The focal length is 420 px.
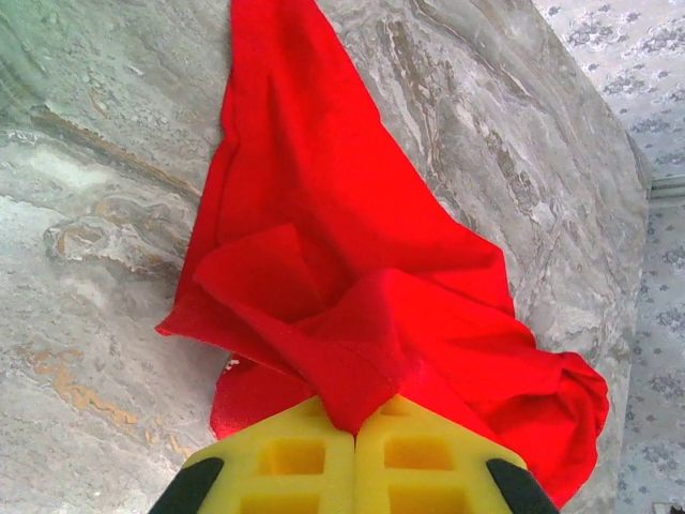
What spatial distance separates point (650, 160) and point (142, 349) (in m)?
0.855

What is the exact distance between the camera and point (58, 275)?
0.695 feet

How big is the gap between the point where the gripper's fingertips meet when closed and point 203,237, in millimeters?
190

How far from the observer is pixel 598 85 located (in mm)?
598

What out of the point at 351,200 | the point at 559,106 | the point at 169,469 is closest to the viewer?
the point at 169,469

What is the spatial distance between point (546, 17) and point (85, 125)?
532 mm

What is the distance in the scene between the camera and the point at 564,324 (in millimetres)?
544

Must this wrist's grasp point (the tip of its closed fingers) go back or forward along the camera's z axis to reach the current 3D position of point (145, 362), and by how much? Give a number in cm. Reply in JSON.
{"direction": "forward", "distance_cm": 14.4}

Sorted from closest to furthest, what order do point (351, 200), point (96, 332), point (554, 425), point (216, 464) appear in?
point (216, 464), point (96, 332), point (351, 200), point (554, 425)

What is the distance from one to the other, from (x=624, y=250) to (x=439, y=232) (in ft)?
1.573

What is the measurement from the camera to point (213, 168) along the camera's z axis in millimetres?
259

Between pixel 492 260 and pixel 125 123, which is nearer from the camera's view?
pixel 125 123

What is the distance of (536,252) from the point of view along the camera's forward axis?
502 millimetres

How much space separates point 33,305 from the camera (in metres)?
0.205

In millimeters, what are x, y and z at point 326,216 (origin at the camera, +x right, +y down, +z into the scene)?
(-14, -28, 289)

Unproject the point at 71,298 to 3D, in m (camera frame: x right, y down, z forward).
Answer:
(-0.143, 0.021, 0.215)

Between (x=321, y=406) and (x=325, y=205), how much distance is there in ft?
0.715

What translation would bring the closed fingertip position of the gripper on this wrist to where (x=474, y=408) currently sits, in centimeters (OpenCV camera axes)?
(10.8, 9.5, 26.8)

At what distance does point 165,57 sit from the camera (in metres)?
0.244

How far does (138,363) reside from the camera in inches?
9.25

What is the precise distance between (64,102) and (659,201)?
0.951 m

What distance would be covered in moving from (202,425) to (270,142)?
18.5 centimetres

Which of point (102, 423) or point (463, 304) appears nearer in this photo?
point (102, 423)

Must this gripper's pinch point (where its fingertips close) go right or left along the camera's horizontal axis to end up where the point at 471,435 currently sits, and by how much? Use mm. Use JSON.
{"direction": "right", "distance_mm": 20}

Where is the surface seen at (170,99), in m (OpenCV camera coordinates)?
(-0.104, -0.093, 0.245)

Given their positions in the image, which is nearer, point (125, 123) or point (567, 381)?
point (125, 123)

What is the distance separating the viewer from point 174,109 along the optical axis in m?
0.247
